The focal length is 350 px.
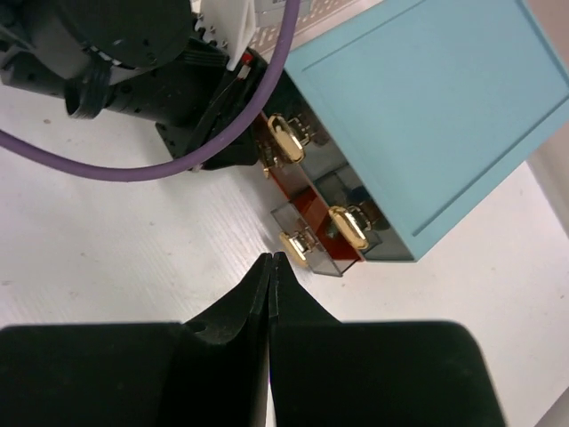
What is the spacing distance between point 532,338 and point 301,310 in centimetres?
48.9

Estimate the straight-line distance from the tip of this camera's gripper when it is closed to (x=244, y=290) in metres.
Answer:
0.047

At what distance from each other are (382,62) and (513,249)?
33.9 centimetres

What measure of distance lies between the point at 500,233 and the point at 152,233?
0.416 meters

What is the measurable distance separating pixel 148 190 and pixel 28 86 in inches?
6.08

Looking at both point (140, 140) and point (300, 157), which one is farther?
point (140, 140)

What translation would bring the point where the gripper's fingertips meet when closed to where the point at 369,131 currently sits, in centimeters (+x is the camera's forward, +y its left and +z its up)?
(8.9, -6.1, 7.7)

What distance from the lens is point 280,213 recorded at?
351 millimetres

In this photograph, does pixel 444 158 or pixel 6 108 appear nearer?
pixel 444 158

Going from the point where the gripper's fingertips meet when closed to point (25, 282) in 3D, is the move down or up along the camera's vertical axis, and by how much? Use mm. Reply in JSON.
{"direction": "down", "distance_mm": 37}

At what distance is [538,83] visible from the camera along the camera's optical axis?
289 millimetres

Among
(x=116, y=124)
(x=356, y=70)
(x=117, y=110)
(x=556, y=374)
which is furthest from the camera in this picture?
(x=556, y=374)

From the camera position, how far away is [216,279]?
33.9cm

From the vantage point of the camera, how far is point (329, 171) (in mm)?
261

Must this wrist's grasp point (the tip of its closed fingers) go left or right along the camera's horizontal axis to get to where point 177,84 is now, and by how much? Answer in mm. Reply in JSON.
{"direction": "left", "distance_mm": 62}

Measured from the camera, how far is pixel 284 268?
0.408ft

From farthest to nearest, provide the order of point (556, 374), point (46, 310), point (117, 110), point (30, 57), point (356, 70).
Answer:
point (556, 374) → point (46, 310) → point (356, 70) → point (117, 110) → point (30, 57)

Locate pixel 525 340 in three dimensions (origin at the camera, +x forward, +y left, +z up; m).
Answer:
(0.437, -0.302, -0.156)

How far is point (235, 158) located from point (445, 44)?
19.2 cm

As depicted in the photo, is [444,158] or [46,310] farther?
[46,310]

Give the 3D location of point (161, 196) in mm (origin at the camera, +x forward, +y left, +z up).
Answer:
(333, 119, 19)

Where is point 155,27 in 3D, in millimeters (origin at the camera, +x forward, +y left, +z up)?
(144, 54, 78)

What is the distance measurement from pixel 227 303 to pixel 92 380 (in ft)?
0.204

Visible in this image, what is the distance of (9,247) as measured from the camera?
0.292 metres

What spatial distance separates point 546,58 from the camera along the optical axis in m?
0.295

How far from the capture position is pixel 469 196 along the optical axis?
253 mm

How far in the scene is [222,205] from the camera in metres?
0.349
